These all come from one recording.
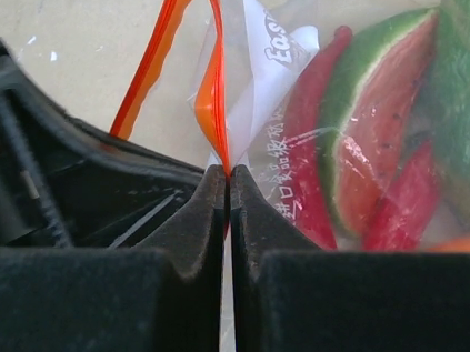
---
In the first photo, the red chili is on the right.
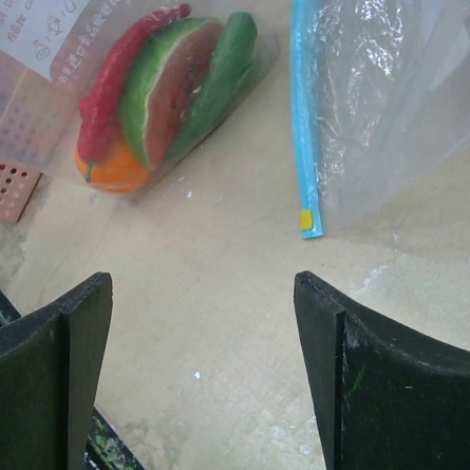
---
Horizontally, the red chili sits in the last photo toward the left.
